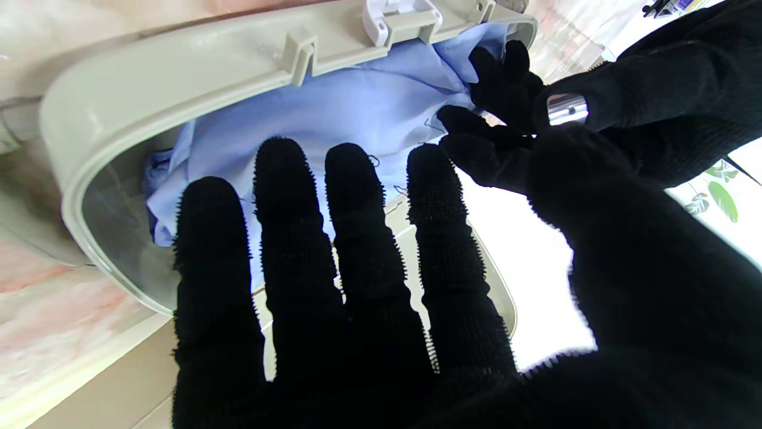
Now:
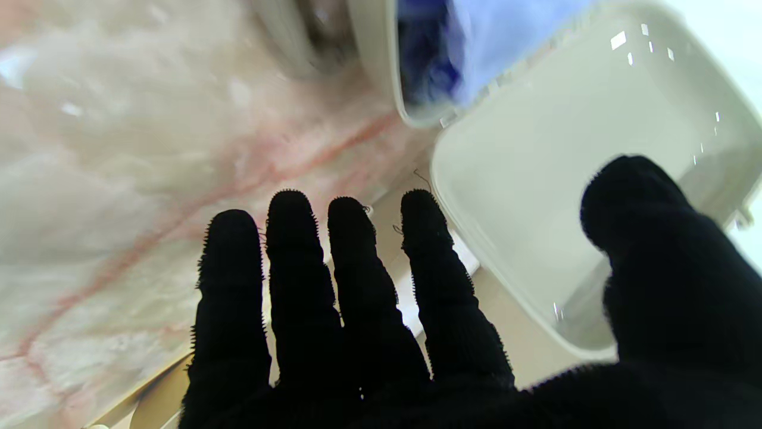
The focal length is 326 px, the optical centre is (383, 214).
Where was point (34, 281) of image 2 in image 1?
out of view
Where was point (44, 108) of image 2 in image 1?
out of view
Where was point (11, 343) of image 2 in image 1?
out of view
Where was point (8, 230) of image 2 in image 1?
out of view
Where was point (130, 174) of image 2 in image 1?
out of view
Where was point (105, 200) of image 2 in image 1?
out of view
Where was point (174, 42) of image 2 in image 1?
out of view
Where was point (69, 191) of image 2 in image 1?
out of view
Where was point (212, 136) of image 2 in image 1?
out of view
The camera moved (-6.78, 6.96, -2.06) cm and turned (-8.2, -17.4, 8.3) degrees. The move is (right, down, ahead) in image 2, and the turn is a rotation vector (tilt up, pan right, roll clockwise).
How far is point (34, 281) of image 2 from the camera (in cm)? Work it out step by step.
Same point in image 1: out of view, so can't triangulate
Depth by eye ≈ 19.3 cm
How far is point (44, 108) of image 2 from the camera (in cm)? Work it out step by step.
Same point in image 1: out of view, so can't triangulate
Depth by eye ≈ 13.6 cm
